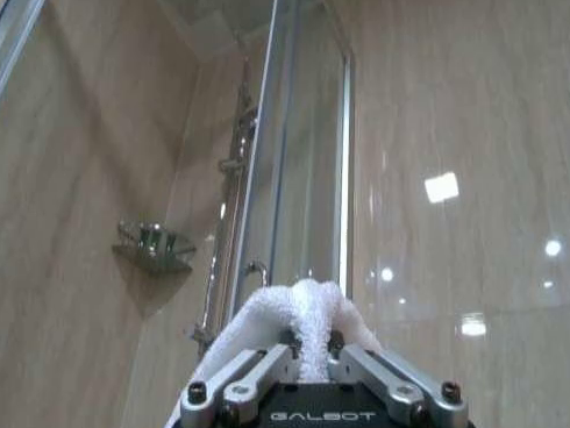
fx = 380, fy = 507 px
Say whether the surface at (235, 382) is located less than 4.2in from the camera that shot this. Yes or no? No.
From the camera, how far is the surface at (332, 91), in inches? 55.5in.
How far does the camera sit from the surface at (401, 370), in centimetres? 14.8cm.
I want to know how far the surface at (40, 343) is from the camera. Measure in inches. 47.3in.
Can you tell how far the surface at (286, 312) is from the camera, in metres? 0.213m.
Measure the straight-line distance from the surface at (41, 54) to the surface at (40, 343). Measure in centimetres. 75.5cm.
